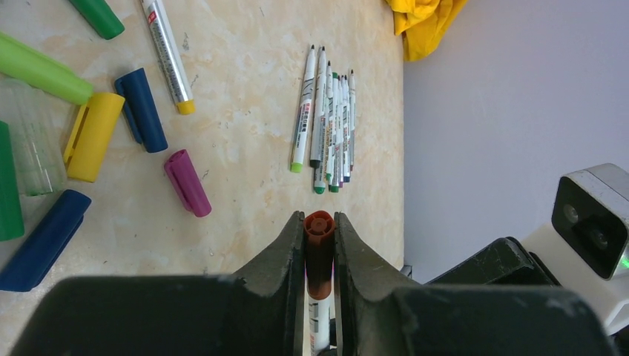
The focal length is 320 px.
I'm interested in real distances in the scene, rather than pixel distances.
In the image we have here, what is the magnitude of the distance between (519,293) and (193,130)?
19.8 cm

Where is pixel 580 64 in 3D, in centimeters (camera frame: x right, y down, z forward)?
(51.2, -22.4, 62.2)

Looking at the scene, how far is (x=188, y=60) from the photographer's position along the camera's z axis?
196 mm

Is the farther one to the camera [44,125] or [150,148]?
[150,148]

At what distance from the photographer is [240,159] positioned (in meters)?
0.239

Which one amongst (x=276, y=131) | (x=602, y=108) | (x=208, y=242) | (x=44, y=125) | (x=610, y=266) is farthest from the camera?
(x=602, y=108)

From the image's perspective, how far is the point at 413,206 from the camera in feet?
2.594

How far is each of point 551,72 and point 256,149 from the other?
679mm

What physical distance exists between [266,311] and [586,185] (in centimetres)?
17.2

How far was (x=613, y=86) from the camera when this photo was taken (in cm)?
59.9

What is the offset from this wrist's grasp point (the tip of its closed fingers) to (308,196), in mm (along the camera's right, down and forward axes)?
(-11, 0, 184)

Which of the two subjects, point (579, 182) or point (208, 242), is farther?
point (208, 242)

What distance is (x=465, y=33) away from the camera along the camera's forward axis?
2.363 ft

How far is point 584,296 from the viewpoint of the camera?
15.8 centimetres

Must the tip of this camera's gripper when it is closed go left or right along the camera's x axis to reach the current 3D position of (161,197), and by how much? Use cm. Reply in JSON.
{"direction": "left", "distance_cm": 8.9}

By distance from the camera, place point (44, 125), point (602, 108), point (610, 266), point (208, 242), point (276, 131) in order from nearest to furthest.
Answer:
1. point (44, 125)
2. point (610, 266)
3. point (208, 242)
4. point (276, 131)
5. point (602, 108)

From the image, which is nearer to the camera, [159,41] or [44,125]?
[44,125]

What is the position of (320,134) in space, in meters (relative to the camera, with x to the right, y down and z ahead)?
(0.001, -0.045, 0.336)

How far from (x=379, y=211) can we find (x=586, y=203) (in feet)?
1.357

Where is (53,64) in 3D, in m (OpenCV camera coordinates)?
(-0.107, -0.045, 0.126)

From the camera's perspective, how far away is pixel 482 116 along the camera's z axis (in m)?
0.709

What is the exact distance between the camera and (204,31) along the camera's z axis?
20.6 cm

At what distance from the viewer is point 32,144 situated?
0.394 feet

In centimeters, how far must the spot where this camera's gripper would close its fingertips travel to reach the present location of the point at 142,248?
9.9

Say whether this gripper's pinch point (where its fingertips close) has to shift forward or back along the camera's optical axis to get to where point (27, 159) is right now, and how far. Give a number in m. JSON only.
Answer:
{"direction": "back", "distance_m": 0.030}

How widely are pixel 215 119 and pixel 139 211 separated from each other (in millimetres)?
79

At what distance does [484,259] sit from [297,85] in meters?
0.222
